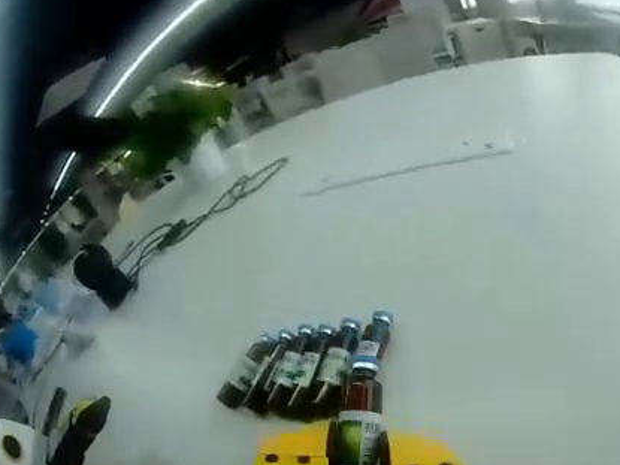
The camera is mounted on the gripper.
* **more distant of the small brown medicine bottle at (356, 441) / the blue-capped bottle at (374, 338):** The blue-capped bottle
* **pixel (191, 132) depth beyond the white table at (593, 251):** 57.6 cm
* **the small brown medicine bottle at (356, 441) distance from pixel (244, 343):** 19.8 cm
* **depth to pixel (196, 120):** 72.1 cm
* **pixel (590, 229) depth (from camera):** 17.3 cm
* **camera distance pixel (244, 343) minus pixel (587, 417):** 18.5 cm
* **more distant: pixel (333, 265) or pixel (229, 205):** Pixel (229, 205)
